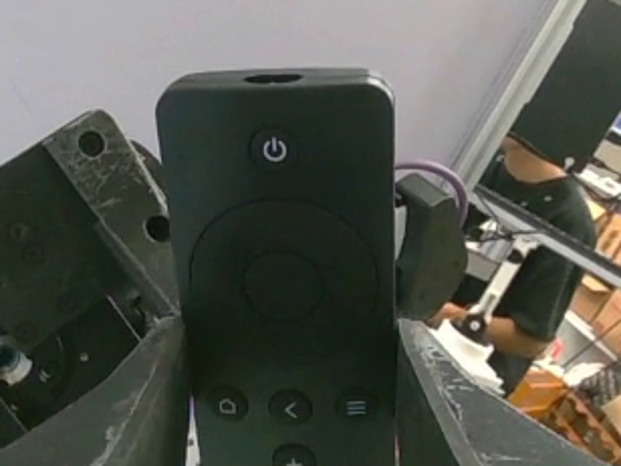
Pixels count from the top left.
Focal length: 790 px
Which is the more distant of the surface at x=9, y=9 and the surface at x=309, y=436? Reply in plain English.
The surface at x=9, y=9.
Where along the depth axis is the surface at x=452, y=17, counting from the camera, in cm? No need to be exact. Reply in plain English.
Roughly 80 centimetres from the viewpoint.
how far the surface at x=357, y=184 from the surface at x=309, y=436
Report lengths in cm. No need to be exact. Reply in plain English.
About 5 centimetres apart.
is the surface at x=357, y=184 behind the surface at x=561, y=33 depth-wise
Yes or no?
no
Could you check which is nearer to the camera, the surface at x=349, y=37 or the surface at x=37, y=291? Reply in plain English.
The surface at x=37, y=291 is the nearer one.
